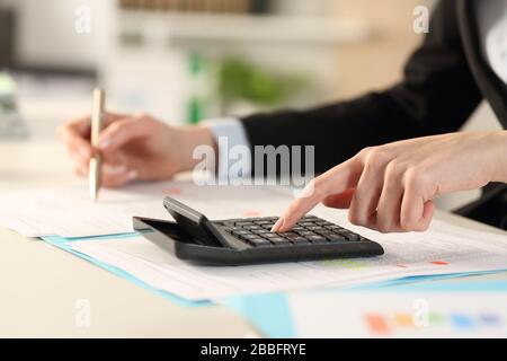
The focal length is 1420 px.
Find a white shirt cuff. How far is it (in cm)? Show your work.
Position in the image: (228, 141)
Edges: (223, 119), (243, 175)
Size in the image = √((243 - 223)² + (175 - 119)²) = 59 px
Real size ≈ 6.7 cm
Distance from the camera = focal length × real size / size in the image = 1420 × 6.7 / 59 = 161.3 cm
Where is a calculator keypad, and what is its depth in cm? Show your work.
Position in the image: (291, 237)
Edges: (218, 225), (363, 238)
Size in the image = √((363 - 218)² + (238 - 225)²) = 146 px
Real size ≈ 12.2 cm
Distance from the camera = focal length × real size / size in the image = 1420 × 12.2 / 146 = 118.7 cm
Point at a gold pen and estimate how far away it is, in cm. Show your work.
Position in the image: (96, 142)
Edges: (94, 200), (98, 88)
Size in the image = √((98 - 94)² + (200 - 88)²) = 112 px
Real size ≈ 11.4 cm
Distance from the camera = focal length × real size / size in the image = 1420 × 11.4 / 112 = 144.5 cm
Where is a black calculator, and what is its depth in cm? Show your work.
Position in the image: (251, 238)
Edges: (134, 227), (382, 249)
Size in the image = √((382 - 134)² + (249 - 227)²) = 249 px
Real size ≈ 20.3 cm
Distance from the camera = focal length × real size / size in the image = 1420 × 20.3 / 249 = 115.8 cm
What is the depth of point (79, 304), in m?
1.06
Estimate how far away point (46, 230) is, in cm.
125.5
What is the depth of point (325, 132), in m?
1.67
